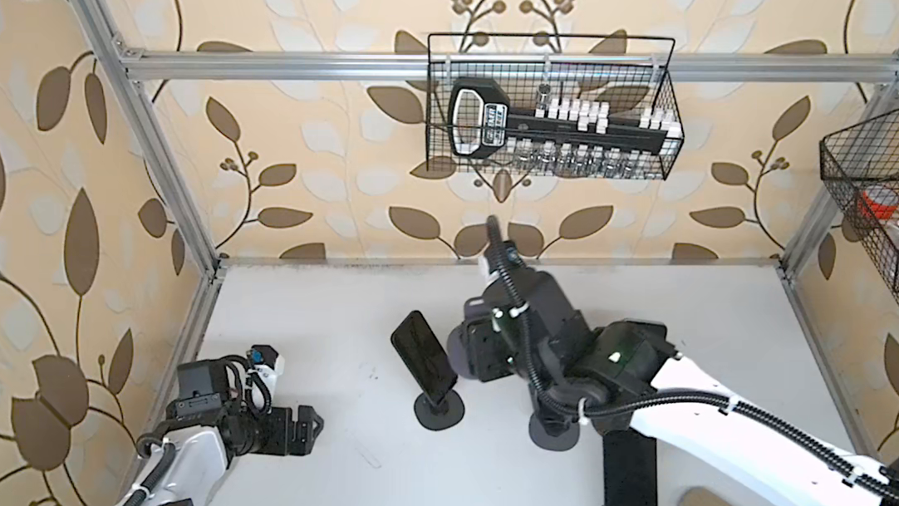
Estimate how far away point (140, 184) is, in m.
1.06
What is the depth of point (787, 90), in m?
0.97
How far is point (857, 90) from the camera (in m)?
0.98
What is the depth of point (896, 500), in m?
0.42
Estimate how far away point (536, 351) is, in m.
0.55
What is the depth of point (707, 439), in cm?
47.8
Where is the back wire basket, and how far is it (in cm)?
(578, 106), 82.5 cm
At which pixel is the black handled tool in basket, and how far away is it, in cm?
(483, 122), 85.8 cm
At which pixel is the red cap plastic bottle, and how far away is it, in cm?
(880, 202), 89.1 cm
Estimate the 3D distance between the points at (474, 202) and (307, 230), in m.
0.33
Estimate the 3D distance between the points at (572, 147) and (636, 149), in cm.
9.2
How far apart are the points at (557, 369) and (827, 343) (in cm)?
85.0
